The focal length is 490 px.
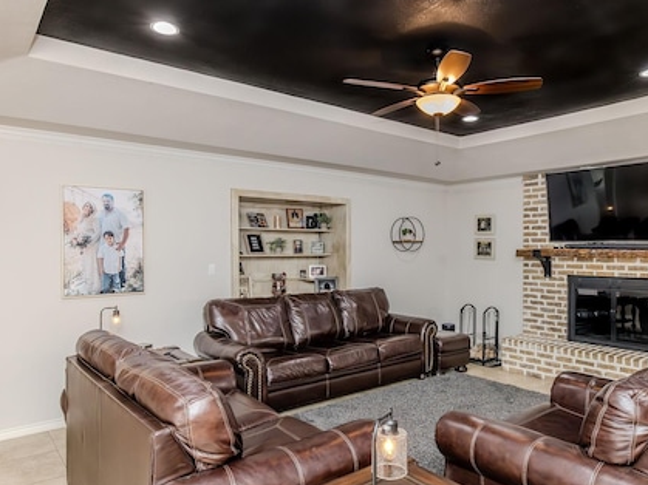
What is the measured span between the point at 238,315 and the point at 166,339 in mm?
769

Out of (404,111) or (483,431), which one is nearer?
(483,431)

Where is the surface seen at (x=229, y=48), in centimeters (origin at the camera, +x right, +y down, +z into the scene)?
(-60, -126, 331)

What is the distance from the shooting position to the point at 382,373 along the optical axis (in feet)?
16.4

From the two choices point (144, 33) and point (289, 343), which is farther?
point (289, 343)

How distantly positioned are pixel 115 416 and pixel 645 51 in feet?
12.2

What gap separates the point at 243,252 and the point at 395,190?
90.7 inches

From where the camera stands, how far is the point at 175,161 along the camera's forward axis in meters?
5.05

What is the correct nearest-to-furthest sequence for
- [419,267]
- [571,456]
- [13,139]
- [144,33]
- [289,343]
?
[571,456]
[144,33]
[13,139]
[289,343]
[419,267]

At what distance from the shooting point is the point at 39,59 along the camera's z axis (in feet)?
10.5

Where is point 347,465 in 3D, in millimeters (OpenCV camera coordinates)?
(98, 905, 1971)

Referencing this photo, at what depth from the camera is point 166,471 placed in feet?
5.59

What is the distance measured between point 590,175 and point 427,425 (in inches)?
138

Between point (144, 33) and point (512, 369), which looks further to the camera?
point (512, 369)

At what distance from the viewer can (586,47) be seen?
3.09 m

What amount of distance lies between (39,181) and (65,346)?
1.43 meters

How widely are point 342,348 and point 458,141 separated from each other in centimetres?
277

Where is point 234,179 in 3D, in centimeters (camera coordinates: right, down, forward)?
(-94, -67, 542)

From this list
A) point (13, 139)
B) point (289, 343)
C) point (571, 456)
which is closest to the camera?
point (571, 456)

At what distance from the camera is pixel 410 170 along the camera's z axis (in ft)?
20.2

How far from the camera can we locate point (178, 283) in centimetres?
507

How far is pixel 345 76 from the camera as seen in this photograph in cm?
376

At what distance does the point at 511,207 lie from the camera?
647 centimetres
